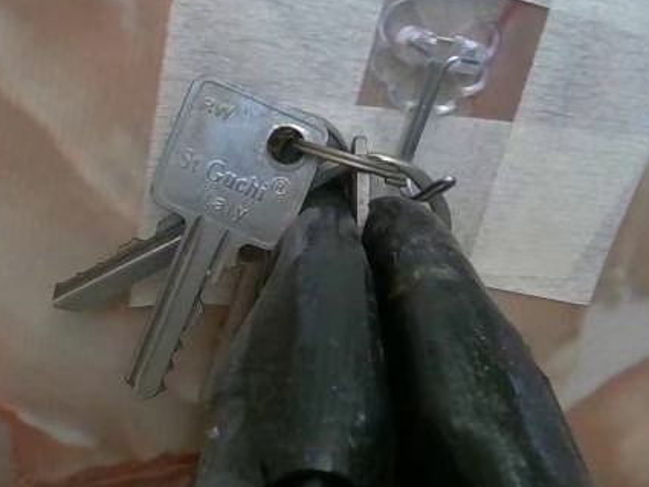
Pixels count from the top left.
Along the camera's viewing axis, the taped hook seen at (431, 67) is 10.5 centimeters out.
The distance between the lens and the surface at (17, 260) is 10.4 centimeters.
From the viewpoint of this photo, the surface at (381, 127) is 10.7 centimeters away.
